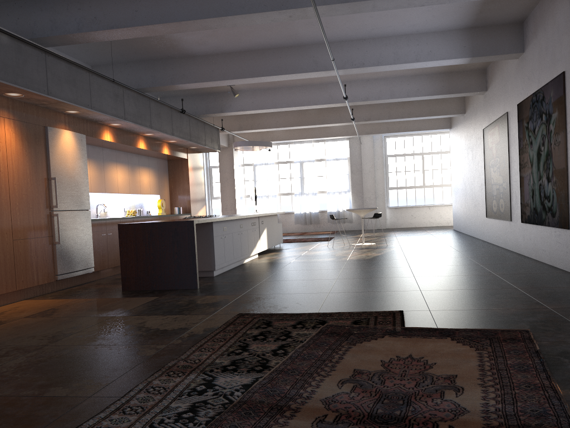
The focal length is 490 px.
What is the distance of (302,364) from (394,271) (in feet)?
15.1

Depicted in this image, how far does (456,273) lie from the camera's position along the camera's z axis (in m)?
7.12

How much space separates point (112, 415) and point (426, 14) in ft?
23.9

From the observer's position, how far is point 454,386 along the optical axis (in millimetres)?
2755

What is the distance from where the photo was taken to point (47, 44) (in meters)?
6.77

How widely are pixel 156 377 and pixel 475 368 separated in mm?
2001

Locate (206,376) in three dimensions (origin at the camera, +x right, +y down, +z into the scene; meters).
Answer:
(-0.64, 0.97, 3.14)

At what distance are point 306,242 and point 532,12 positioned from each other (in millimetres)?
8750

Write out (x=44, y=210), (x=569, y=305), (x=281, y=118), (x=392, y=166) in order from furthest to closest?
(x=392, y=166)
(x=281, y=118)
(x=44, y=210)
(x=569, y=305)

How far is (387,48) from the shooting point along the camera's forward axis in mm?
8636

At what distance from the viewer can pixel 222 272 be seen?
8.53m

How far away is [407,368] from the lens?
3.12 meters

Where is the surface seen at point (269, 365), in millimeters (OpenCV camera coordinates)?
(-244, 947, 3326)

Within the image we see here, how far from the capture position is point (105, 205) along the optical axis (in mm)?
10146

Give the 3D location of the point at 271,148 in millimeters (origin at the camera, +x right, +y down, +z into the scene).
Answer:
(-1449, -3181, 20580)

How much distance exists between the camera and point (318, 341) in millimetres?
3813

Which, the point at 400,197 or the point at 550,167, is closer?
the point at 550,167

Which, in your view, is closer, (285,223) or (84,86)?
(84,86)

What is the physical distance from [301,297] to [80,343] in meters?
2.49

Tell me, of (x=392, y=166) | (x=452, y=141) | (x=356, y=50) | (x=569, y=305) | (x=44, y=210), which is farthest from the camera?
(x=392, y=166)

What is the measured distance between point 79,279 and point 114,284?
0.68 meters

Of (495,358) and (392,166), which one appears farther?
(392,166)

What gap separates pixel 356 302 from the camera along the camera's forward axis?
212 inches
